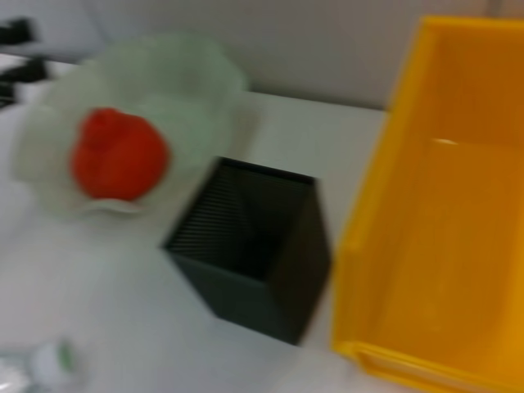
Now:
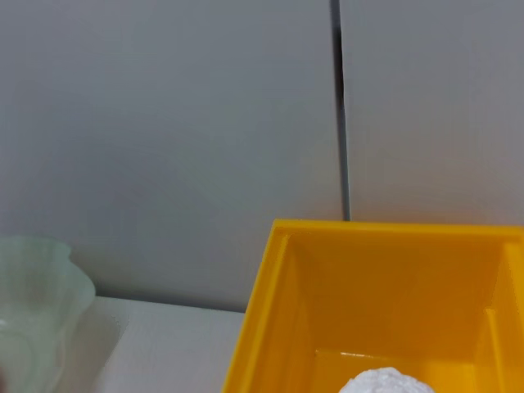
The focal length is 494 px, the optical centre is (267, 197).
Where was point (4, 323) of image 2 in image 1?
[169, 107]
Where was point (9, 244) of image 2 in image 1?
[168, 38]
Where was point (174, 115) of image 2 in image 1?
out of view
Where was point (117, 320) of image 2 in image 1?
[261, 109]
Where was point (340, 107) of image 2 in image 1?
out of view
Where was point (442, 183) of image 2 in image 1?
out of view
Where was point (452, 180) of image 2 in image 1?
out of view
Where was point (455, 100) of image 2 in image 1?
out of view
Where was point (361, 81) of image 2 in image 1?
out of view
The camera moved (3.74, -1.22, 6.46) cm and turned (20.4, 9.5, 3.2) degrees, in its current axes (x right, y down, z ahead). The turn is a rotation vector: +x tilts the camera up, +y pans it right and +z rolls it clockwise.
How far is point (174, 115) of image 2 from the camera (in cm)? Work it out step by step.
Match in image 1: out of view, so can't triangulate
Depth by eye ≈ 32.8 cm
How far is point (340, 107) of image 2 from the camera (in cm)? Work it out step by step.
Match in image 1: out of view, so can't triangulate
Depth by eye ≈ 29.3 cm
